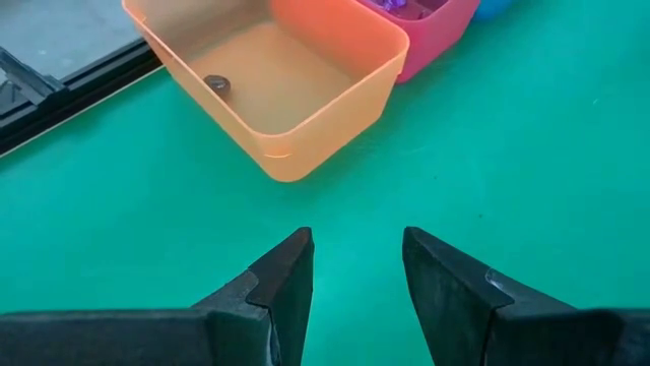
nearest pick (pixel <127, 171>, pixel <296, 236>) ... pixel <296, 236>
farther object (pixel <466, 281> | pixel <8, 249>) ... pixel <8, 249>
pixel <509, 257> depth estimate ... 0.21m
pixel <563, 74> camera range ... 0.30m
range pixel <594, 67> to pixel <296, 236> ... 0.35m
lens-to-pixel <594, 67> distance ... 0.30m
